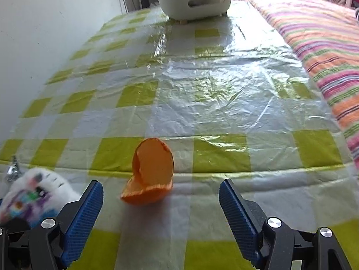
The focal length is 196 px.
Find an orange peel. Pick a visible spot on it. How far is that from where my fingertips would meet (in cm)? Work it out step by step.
Where the fingertips would meet: pixel (161, 188), depth ≈ 12.9 cm
Orange peel: pixel (151, 178), depth ≈ 15.2 cm
Ahead = object depth - fingertip depth = 15.2 - 12.9 = 2.3 cm
Right of the fingertips ≈ -0.8 cm
Down from the fingertips ≈ -0.2 cm
Straight-line distance = √(ahead² + right² + down²) = √(2.3² + (-0.8)² + (-0.2)²) = 2.4 cm
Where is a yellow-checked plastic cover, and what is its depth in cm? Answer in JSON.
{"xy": [191, 92], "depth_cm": 26.1}
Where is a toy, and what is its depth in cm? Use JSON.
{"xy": [38, 194], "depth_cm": 14.2}
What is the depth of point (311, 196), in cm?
13.2
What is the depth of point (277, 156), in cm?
16.8
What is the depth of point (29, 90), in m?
0.56
